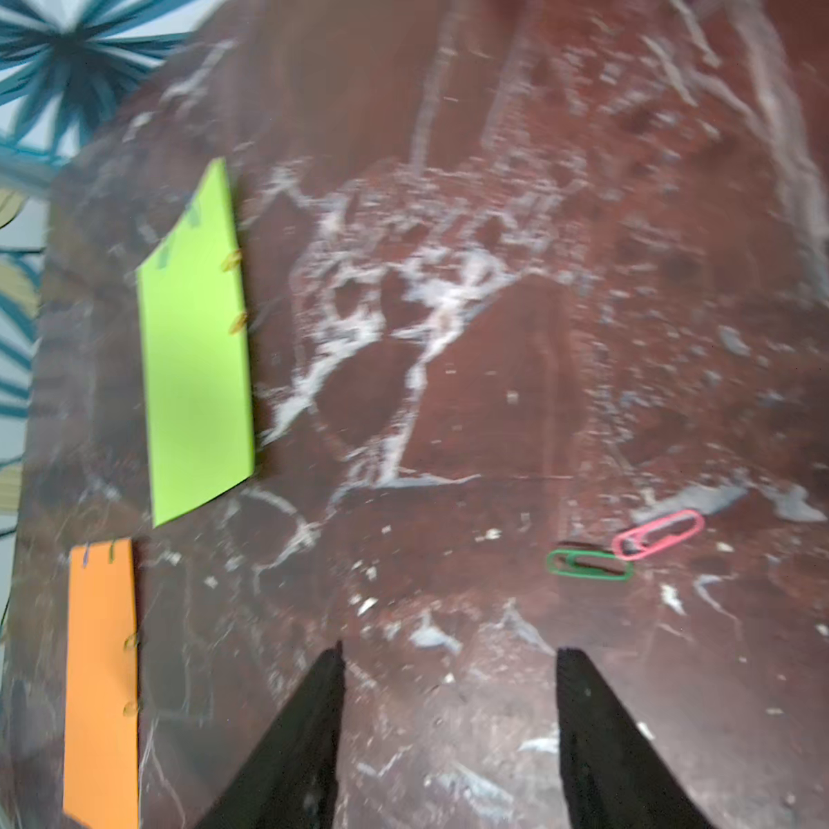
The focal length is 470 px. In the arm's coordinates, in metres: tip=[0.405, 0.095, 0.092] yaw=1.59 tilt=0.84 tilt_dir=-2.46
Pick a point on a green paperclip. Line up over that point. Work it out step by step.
Green paperclip: at (588, 565)
Spot straight below the gripper: (583, 599)
Error right in the image ≈ 0.002 m
Error up in the image ≈ 0.011 m
Image right, in the arm's axes = (cos(yaw), sin(yaw)) = (cos(1.59), sin(1.59)) = (-0.019, 1.000)
Image up, in the arm's axes = (-sin(yaw), cos(yaw)) = (-1.000, -0.019)
Move = error right × image right + error up × image up = 0.002 × (-0.019, 1.000) + 0.011 × (-1.000, -0.019) = (-0.011, 0.002) m
Goal = tip + move = (0.405, 0.095) + (-0.011, 0.002) = (0.394, 0.097) m
Length of the move = √((-0.011)² + 0.002²) = 0.011 m
Lined up already (within 0.02 m)? 0.011 < 0.02, so yes
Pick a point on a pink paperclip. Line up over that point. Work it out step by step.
Pink paperclip: at (660, 534)
Spot straight below the gripper: (583, 599)
Error right in the image ≈ 0.025 m
Error up in the image ≈ 0.022 m
Image right, in the arm's axes = (cos(yaw), sin(yaw)) = (cos(1.59), sin(1.59)) = (-0.019, 1.000)
Image up, in the arm's axes = (-sin(yaw), cos(yaw)) = (-1.000, -0.019)
Move = error right × image right + error up × image up = 0.025 × (-0.019, 1.000) + 0.022 × (-1.000, -0.019) = (-0.022, 0.025) m
Goal = tip + move = (0.405, 0.095) + (-0.022, 0.025) = (0.383, 0.120) m
Length of the move = √((-0.022)² + 0.025²) = 0.033 m
Lined up already (within 0.02 m)? 0.033 ≥ 0.02, so no
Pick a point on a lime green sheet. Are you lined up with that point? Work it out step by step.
Lime green sheet: at (197, 374)
Spot straight below the gripper: (583, 599)
Error right in the image ≈ -0.274 m
Error up in the image ≈ 0.109 m
Image right, in the arm's axes = (cos(yaw), sin(yaw)) = (cos(1.59), sin(1.59)) = (-0.019, 1.000)
Image up, in the arm's axes = (-sin(yaw), cos(yaw)) = (-1.000, -0.019)
Move = error right × image right + error up × image up = -0.274 × (-0.019, 1.000) + 0.109 × (-1.000, -0.019) = (-0.104, -0.276) m
Goal = tip + move = (0.405, 0.095) + (-0.104, -0.276) = (0.301, -0.181) m
Length of the move = √((-0.104)² + (-0.276)²) = 0.295 m
Lined up (within 0.02 m)? 0.295 ≥ 0.02, so no
